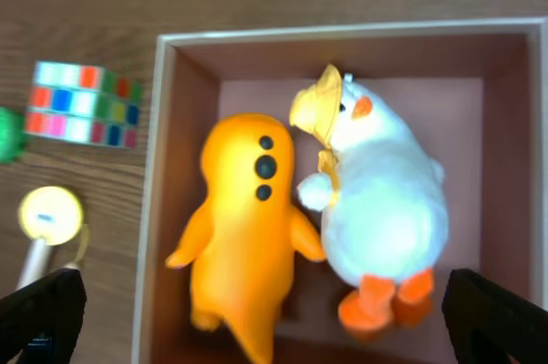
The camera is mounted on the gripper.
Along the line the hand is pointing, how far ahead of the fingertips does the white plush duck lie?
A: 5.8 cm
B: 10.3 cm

B

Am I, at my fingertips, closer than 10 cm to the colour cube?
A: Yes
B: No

B

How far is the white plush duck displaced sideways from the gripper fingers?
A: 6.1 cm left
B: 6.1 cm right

B

